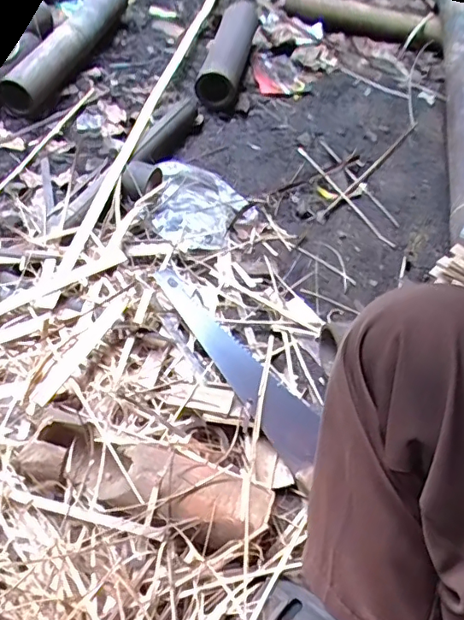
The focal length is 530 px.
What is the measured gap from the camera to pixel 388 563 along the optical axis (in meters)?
0.389

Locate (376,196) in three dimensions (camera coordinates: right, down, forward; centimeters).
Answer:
(27.9, -21.9, 103.1)

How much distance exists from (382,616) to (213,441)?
32.0 cm

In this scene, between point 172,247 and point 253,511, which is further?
point 172,247

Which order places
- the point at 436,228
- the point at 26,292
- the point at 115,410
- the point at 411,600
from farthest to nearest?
the point at 436,228
the point at 26,292
the point at 115,410
the point at 411,600

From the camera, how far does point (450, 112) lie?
111.6cm

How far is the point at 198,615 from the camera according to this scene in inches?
20.87

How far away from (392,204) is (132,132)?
524 millimetres

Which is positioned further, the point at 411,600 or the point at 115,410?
the point at 115,410

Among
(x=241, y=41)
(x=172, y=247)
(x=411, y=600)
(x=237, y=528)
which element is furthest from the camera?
(x=241, y=41)

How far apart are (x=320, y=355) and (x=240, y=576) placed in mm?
336

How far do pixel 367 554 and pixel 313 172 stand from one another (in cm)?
77.8

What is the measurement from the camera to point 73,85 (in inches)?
44.63

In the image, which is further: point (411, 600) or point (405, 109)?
point (405, 109)

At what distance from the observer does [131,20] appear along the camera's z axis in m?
1.311

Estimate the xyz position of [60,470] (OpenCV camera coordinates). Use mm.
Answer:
(-192, 180, 580)

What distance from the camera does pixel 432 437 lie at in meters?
0.334

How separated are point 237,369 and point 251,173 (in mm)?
459

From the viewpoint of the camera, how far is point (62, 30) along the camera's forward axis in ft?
3.752

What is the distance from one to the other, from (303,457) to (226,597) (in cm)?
19.3

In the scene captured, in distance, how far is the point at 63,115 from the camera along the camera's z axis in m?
1.084

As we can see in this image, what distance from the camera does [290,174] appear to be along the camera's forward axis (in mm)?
1029

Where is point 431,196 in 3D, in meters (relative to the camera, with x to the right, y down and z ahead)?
(0.391, -0.223, 1.048)
